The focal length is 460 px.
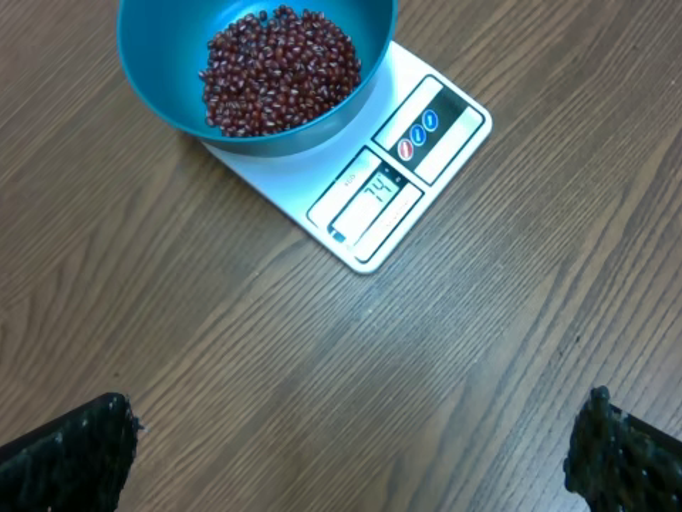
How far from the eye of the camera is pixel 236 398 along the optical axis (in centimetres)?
32.7

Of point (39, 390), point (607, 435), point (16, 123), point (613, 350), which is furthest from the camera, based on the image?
point (16, 123)

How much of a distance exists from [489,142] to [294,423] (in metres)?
0.25

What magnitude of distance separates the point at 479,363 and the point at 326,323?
11.0cm

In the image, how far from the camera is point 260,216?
1.157 feet

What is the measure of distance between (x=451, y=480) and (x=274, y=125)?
0.861 ft

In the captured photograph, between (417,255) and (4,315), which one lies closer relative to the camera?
(417,255)

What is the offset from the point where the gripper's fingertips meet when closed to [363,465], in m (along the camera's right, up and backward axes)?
(0.012, -0.107, -0.214)

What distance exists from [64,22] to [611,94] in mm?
462

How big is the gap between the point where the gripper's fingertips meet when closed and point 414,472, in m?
0.24

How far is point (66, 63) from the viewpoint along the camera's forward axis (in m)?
0.40

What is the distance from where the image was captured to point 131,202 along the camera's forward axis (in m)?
0.37

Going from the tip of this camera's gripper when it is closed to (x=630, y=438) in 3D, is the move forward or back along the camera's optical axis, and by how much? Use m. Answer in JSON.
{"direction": "back", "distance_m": 0.020}

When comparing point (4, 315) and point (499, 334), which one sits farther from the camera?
point (4, 315)

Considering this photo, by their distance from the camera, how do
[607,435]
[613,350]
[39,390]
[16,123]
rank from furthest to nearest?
[16,123] > [39,390] > [613,350] > [607,435]

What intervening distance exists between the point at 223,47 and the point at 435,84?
0.510 ft

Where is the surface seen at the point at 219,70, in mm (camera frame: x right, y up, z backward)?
(-86, 131, -330)

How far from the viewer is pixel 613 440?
80mm

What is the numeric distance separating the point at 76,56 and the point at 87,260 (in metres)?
0.18

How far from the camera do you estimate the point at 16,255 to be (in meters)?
0.37

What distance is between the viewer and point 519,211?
331mm

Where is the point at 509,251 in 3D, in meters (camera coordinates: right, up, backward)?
(0.121, 0.004, -0.326)

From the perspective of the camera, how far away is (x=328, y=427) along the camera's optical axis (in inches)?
12.45

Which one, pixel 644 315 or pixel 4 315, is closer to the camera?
pixel 644 315

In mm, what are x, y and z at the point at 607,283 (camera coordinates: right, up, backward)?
(187, -19, -314)

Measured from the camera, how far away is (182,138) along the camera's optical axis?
374mm

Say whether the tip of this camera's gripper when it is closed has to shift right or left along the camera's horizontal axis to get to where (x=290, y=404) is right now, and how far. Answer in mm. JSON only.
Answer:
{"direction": "left", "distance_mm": 38}
